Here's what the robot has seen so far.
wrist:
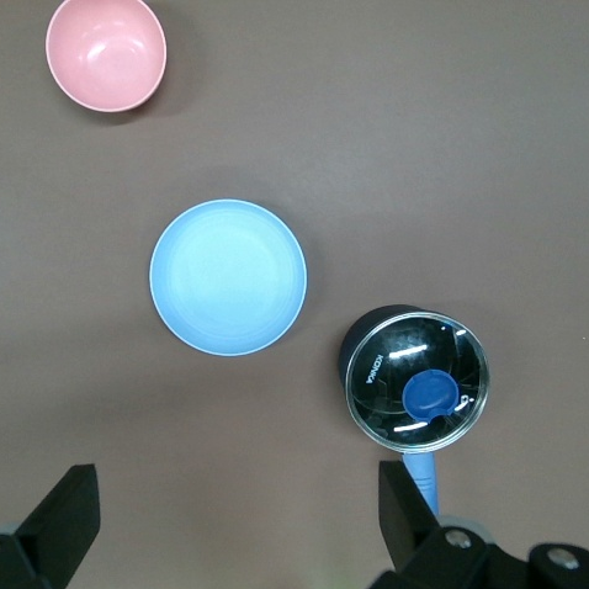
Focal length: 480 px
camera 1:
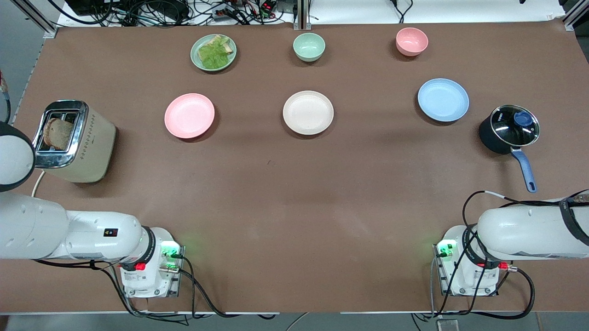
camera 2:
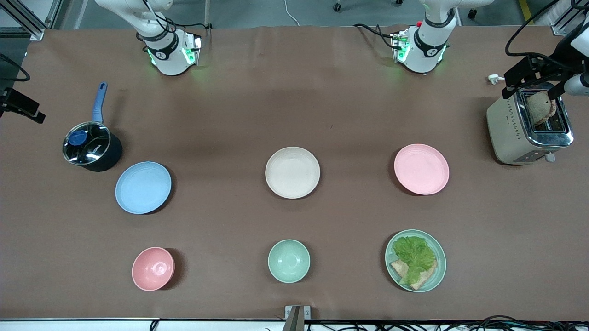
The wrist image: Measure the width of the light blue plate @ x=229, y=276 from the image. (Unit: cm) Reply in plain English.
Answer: Best guess: 20.1 cm.
